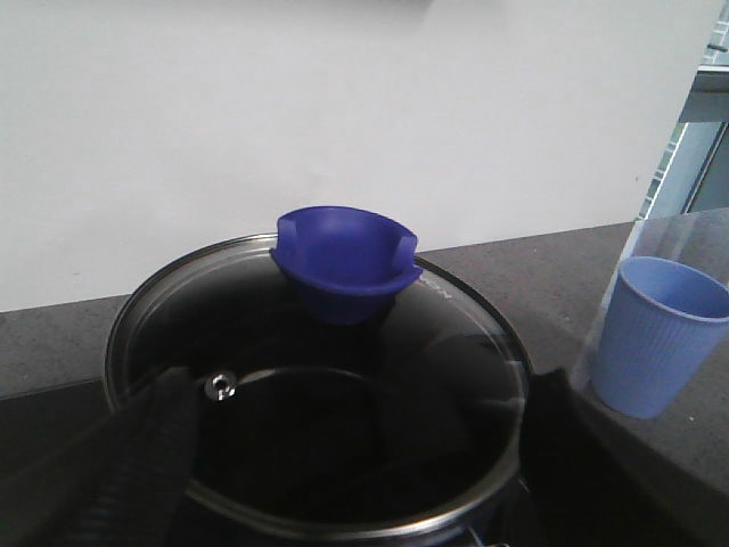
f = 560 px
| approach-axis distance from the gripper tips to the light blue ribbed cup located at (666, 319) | 24 centimeters. |
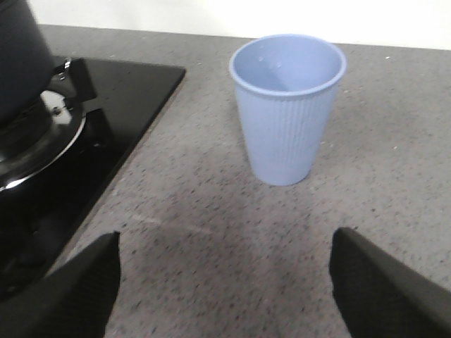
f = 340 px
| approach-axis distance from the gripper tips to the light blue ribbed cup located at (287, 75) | 20 centimeters. |
